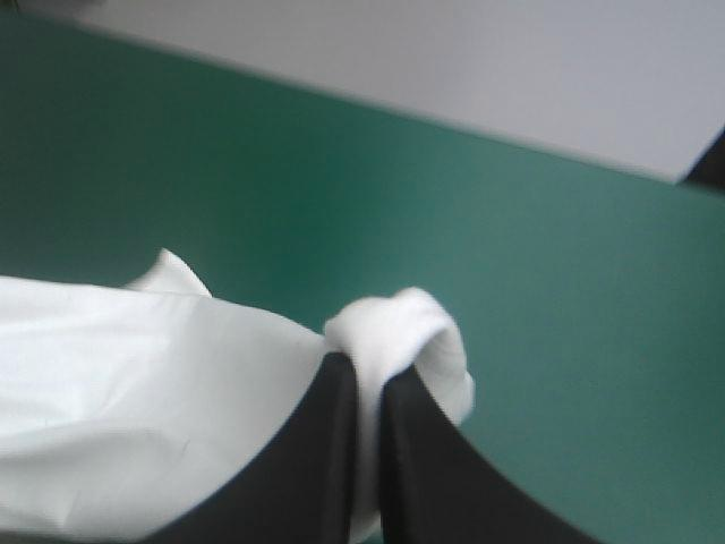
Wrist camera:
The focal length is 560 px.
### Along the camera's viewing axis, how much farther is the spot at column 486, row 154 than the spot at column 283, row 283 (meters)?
Roughly 0.087 m

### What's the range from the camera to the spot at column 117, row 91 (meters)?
Roughly 0.708 m

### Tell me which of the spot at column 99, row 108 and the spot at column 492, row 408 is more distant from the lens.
The spot at column 99, row 108

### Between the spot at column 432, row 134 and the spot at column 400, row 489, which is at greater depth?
The spot at column 432, row 134

